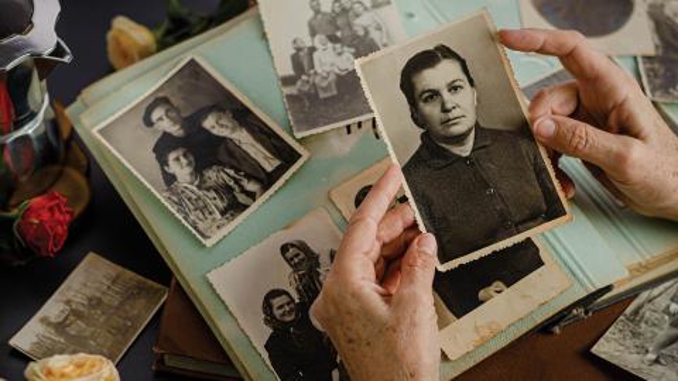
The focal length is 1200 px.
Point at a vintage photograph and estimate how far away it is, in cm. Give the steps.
Pixel: (462, 140)
Edges: (417, 38), (507, 244)
Size in the image = sqrt((507 - 417)^2 + (244 - 38)^2) = 225 px
Actual size: about 13.1 cm
Depth = focal length * actual size / size in the image = 1200 * 13.1 / 225 = 69.9 cm
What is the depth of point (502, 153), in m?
0.706
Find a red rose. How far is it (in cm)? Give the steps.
Pixel: (44, 223)
Edges: (36, 251), (57, 192)
Size in the image = sqrt((57 - 36)^2 + (251 - 192)^2) = 63 px
Actual size: about 3.7 cm
Depth = focal length * actual size / size in the image = 1200 * 3.7 / 63 = 70.5 cm
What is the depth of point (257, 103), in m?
0.765
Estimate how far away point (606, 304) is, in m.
0.735
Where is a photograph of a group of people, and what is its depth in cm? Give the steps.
Pixel: (202, 148)
Edges: (132, 106), (273, 191)
Size in the image = sqrt((273 - 132)^2 + (191 - 106)^2) = 165 px
Actual size: about 10.2 cm
Depth = focal length * actual size / size in the image = 1200 * 10.2 / 165 = 74.2 cm
